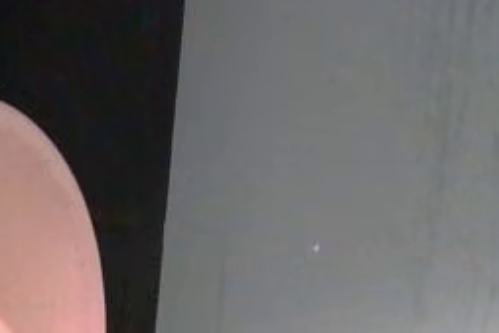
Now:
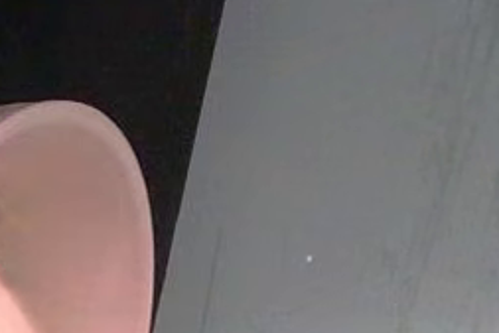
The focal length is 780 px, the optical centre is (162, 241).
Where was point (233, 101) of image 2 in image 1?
[221, 101]
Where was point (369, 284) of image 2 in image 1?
[380, 265]
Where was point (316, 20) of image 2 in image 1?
[293, 10]
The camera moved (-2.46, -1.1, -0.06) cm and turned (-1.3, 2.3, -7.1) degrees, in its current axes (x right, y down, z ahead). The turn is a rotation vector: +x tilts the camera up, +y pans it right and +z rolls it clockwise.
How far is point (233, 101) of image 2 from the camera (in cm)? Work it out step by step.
Same point in image 1: (221, 101)
Lens distortion: small
With the camera's turn undone = (221, 101) rotated by (1.3, -2.3, 7.1) degrees = (208, 90)
Shift in x = 208 - 233 = -25 px
Pixels from centre = 208 - 162 = 46 px
Depth = (focal length × move right - pixels from centre × move ahead) / shift = (780 × (-2.46) - 46 × (-0.06)) / (-25) = (-1918.8 - (-2.76)) / (-25) = -1916.04 / (-25) = 76.6 cm
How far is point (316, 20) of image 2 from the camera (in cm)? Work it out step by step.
Same point in image 1: (293, 10)
Lens distortion: small
With the camera's turn undone = (293, 10) rotated by (1.3, -2.3, 7.1) degrees = (290, 8)
Shift in x = 290 - 316 = -26 px
Pixels from centre = 290 - 162 = 128 px
Depth = (focal length × move right - pixels from centre × move ahead) / shift = (780 × (-2.46) - 128 × (-0.06)) / (-26) = (-1918.8 - (-7.68)) / (-26) = -1911.12 / (-26) = 73.5 cm
